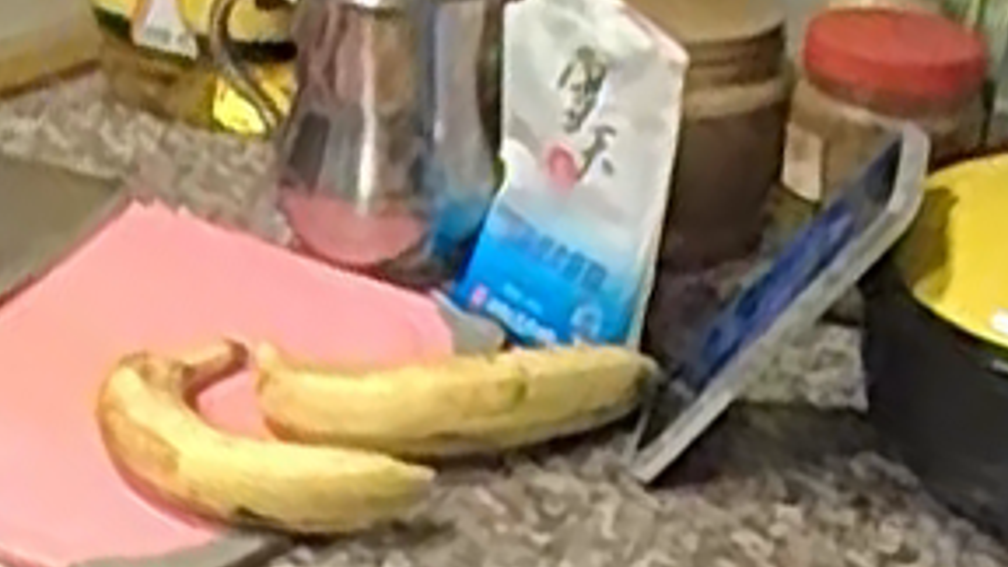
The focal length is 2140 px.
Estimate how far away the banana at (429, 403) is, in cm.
88.9
